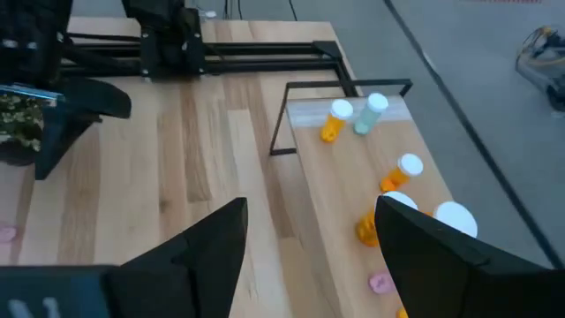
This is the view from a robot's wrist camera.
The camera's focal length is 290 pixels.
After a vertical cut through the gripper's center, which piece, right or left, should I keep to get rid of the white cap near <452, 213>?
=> Left.
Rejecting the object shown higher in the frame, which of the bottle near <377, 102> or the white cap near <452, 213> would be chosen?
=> The white cap.
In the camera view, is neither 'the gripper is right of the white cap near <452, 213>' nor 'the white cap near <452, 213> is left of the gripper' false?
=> No.
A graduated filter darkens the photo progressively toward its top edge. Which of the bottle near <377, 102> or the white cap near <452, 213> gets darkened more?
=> The bottle.
